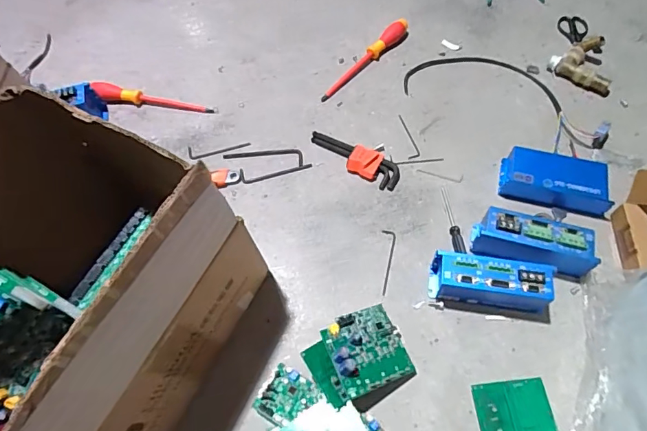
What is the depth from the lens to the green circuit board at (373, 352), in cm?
59.3
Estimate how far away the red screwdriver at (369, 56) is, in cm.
89.8
